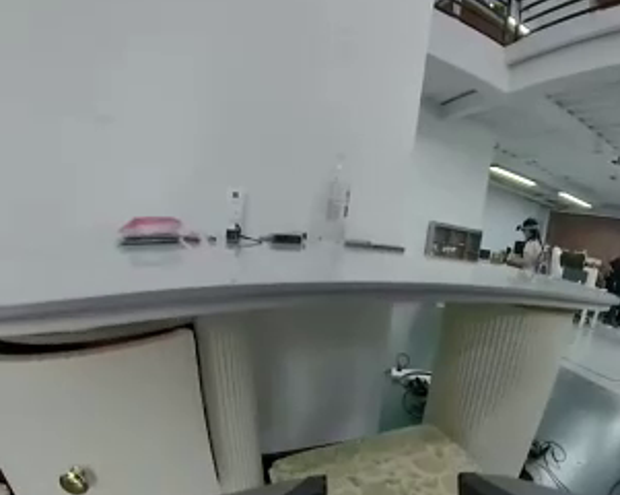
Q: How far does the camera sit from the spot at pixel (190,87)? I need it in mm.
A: 697mm.
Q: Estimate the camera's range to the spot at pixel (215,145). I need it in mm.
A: 722mm.
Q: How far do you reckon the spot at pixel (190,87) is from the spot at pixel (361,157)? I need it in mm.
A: 428mm.
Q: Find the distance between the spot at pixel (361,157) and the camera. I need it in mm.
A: 804mm.
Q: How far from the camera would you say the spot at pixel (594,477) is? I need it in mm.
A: 632mm.
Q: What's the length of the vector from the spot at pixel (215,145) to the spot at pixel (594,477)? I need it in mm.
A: 1642mm.
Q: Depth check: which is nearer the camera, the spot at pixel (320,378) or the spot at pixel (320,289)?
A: The spot at pixel (320,289).
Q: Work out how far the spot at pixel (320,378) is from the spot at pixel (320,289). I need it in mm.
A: 649mm.
